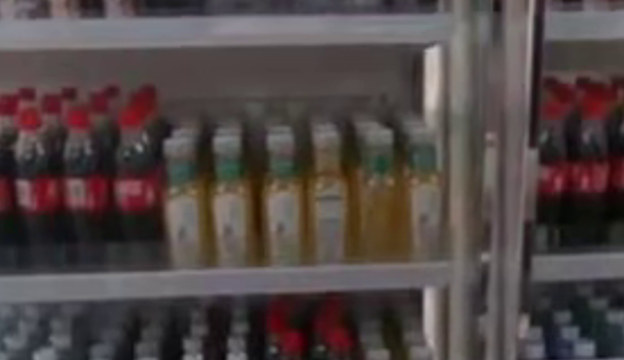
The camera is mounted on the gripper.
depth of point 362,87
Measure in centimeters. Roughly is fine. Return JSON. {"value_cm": 144}
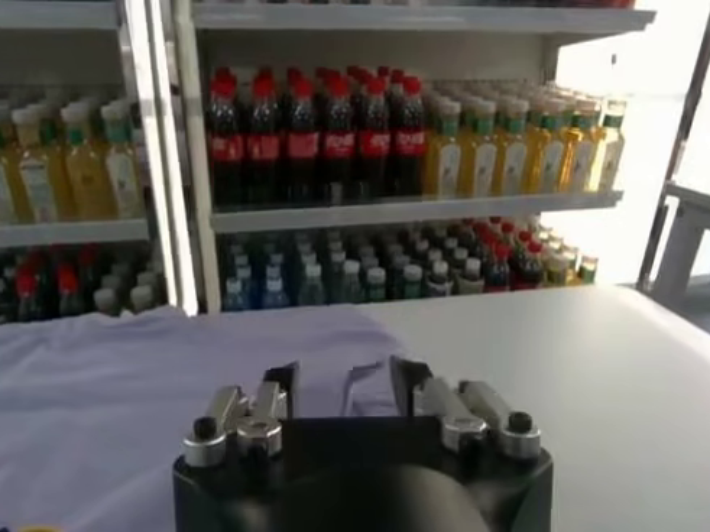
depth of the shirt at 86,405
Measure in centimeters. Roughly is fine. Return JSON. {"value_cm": 30}
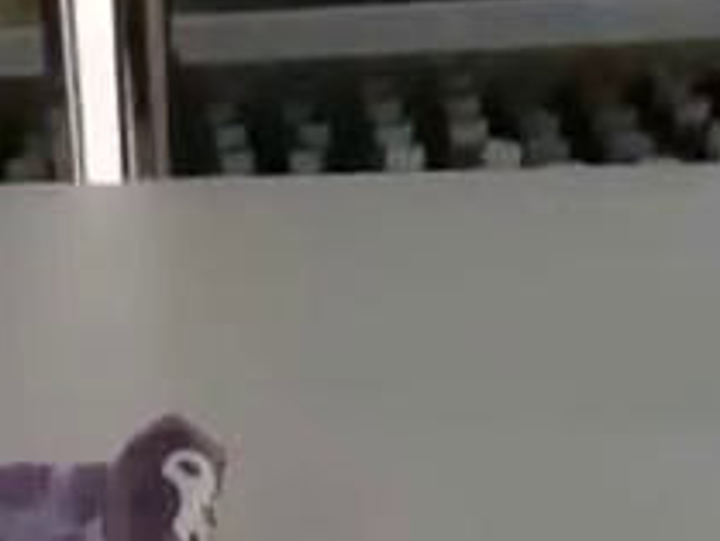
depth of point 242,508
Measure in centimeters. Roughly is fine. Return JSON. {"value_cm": 28}
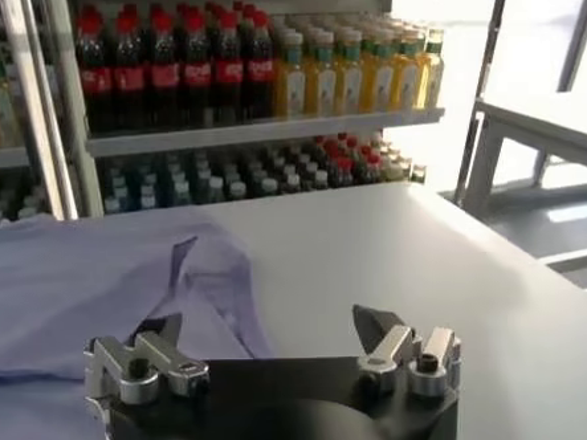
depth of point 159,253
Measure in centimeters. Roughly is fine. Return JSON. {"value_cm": 39}
